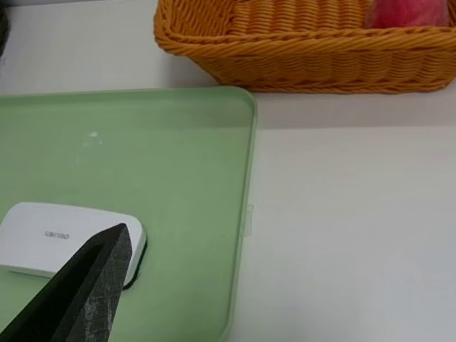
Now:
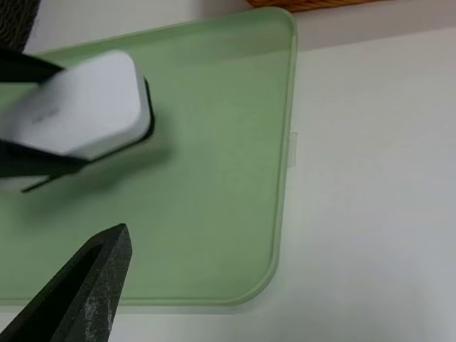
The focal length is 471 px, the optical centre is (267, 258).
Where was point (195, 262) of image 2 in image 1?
[157, 318]
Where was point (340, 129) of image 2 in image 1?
[291, 206]
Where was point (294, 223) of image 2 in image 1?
[248, 288]
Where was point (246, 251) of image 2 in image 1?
[204, 311]
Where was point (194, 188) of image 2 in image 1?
[158, 248]
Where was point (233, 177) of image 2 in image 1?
[194, 241]
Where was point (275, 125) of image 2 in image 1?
[234, 196]
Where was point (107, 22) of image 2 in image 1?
[75, 74]
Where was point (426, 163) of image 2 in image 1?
[361, 244]
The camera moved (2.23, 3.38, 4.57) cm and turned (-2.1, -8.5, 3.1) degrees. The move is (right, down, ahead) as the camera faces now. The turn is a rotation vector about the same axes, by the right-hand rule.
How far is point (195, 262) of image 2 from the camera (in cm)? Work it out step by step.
Match in image 1: (157, 318)
Lens distortion: small
Without the rotation = (157, 318) rotated by (2.1, 8.5, -3.1) degrees = (232, 303)
Disparity in y = 303 - 262 = 41 px
Pixels from centre = 303 - 258 = 45 px
Depth = (focal length * move down - pixels from centre * move ahead) / disparity = (471 * 3.38 - 45 * 4.57) / 41 = (1591.98 - 205.65) / 41 = 1386.33 / 41 = 33.8 cm
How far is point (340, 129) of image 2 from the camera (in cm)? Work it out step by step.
Match in image 1: (291, 206)
Lens distortion: small
Without the rotation = (291, 206) rotated by (2.1, 8.5, -3.1) degrees = (359, 184)
Disparity in y = 184 - 129 = 55 px
Pixels from centre = 184 - 258 = -74 px
Depth = (focal length * move down - pixels from centre * move ahead) / disparity = (471 * 3.38 - (-74) * 4.57) / 55 = (1591.98 - (-338.18)) / 55 = 1930.16 / 55 = 35.1 cm
